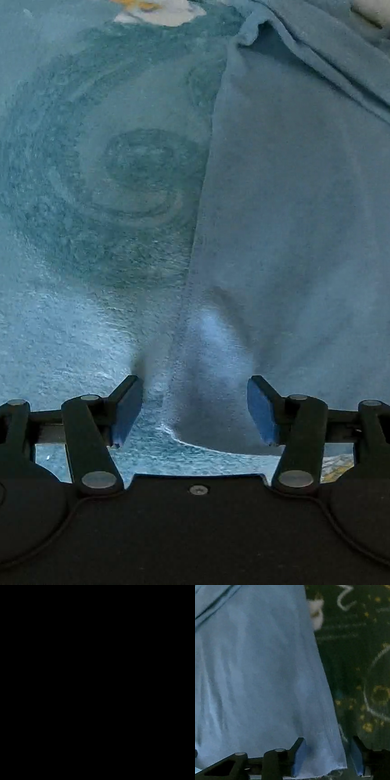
Query: Between the blue garment seen at [252, 670] and the spot at pixel [307, 767], what's the distance?
Result: 128 millimeters
Query: Does the spot at pixel [362, 697] appear closer to the camera than the blue garment seen at [252, 670] in this picture?
Result: yes
Query: Along the viewing direction, how far away is the spot at pixel [195, 761]?
Result: 305 millimeters
Query: Tell me the distance from the camera to the spot at pixel [266, 596].
Result: 221 millimeters
Query: Which is farther away in this picture, the spot at pixel [217, 639] or the spot at pixel [255, 723]?
Result: the spot at pixel [217, 639]
Query: Please compute the straight-line distance between the spot at pixel [222, 739] and the spot at pixel [266, 596].
Result: 207 millimeters
